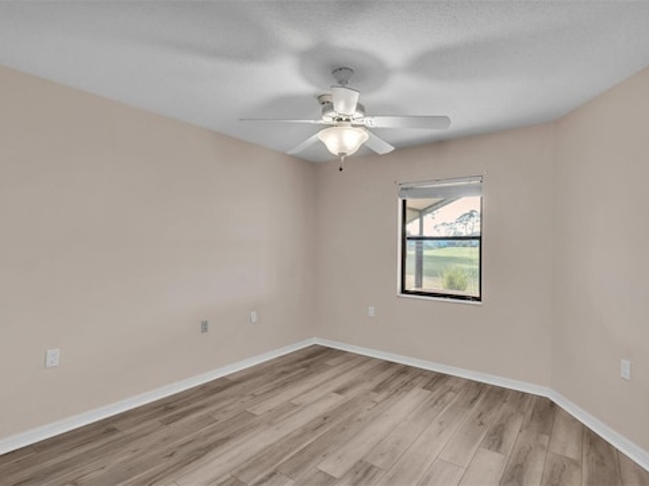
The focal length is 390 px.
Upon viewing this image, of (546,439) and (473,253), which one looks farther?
(473,253)

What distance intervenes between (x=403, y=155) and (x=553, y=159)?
4.65 ft

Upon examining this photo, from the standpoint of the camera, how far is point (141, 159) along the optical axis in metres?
3.07

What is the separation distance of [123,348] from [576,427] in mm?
3358

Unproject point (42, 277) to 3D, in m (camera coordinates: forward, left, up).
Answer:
(2.54, 1.84, -0.23)

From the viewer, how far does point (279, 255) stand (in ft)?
14.3

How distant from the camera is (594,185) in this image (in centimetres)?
276

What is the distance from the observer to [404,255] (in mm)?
4298

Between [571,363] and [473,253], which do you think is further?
[473,253]

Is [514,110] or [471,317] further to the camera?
[471,317]

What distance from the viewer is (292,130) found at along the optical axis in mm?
3512

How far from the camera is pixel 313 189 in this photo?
4.81 metres

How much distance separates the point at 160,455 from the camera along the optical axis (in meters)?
2.37

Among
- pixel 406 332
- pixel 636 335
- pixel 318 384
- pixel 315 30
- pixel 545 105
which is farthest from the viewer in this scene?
pixel 406 332

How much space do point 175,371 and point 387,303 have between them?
7.36 ft

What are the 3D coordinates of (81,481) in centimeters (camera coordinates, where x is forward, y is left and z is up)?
(212, 132, -130)

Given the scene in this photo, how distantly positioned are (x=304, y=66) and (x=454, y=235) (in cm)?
239

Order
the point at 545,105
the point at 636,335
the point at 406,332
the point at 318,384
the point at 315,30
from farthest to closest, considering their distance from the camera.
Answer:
the point at 406,332 → the point at 318,384 → the point at 545,105 → the point at 636,335 → the point at 315,30

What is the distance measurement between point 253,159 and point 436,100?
1.96 m

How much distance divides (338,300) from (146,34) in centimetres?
338

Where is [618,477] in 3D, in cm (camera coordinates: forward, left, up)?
(217, -166, -132)

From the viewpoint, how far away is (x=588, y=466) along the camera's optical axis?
2266mm

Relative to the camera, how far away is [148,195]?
3.11 m
